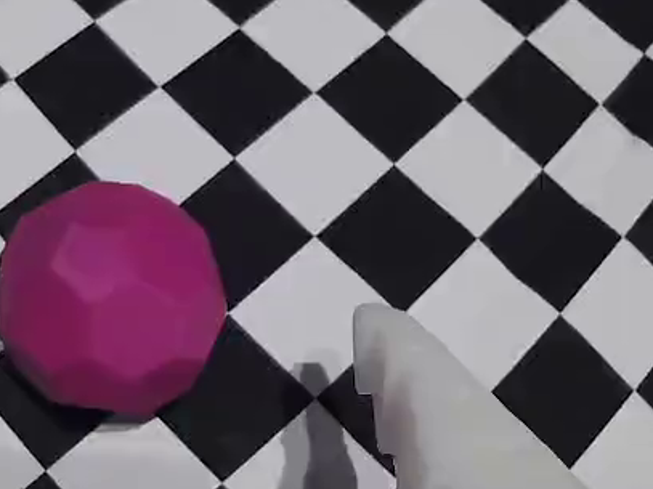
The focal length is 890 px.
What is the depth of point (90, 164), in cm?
15.2
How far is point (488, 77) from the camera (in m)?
0.17
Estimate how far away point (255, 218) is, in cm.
15.0
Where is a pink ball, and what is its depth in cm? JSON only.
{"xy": [111, 307], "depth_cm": 11.0}
